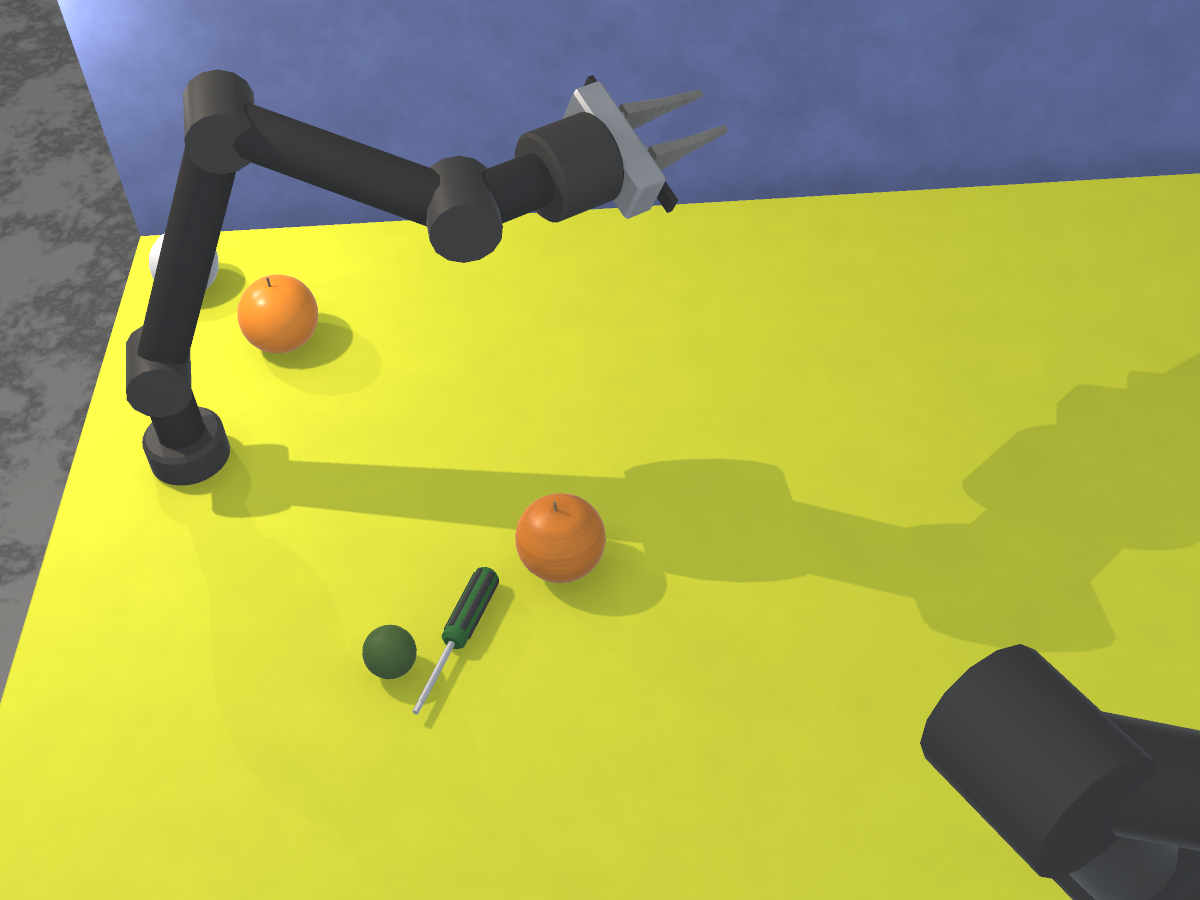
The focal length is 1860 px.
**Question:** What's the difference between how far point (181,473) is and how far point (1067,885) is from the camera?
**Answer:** Roughly 0.55 metres.

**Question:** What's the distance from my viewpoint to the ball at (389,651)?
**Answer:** Roughly 1.45 metres.

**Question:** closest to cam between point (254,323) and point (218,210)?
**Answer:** Point (218,210).

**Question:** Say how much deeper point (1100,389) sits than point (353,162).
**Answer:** Roughly 0.23 metres.

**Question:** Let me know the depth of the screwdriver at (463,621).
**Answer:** Roughly 1.48 metres.

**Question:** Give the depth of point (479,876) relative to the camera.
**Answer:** Roughly 1.34 metres.

